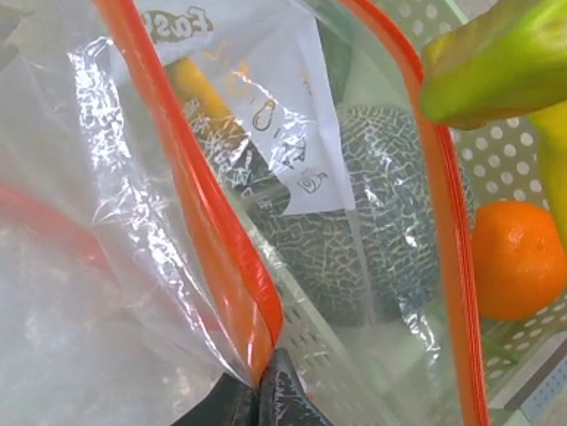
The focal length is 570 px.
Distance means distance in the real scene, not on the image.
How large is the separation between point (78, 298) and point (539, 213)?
0.281 m

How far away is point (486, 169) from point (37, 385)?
12.67 inches

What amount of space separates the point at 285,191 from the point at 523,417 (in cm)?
17.3

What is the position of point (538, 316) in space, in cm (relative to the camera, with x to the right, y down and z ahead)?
(16.7, 6.8, 36.6)

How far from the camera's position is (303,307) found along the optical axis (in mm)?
274

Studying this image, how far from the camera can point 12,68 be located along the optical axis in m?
0.336

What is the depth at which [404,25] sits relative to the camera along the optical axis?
1.327ft

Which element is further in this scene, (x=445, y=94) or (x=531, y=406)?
(x=531, y=406)

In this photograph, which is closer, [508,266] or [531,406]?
[531,406]

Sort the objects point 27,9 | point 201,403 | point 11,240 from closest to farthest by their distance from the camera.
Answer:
point 201,403
point 11,240
point 27,9

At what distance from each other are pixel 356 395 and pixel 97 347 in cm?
14.4

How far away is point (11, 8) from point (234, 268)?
12.59 inches

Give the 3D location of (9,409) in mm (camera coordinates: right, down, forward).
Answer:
(-142, 101, 288)

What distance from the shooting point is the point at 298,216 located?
0.309 meters

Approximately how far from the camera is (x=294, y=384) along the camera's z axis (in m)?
0.114

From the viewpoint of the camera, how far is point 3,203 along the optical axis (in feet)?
1.047

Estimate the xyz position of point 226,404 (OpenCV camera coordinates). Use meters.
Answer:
(-0.010, 0.035, 0.100)

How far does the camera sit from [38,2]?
372 mm

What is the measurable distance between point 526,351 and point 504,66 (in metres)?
0.278

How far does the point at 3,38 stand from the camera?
0.356 m

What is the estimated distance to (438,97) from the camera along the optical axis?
0.412ft

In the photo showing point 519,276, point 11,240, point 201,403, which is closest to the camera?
point 201,403
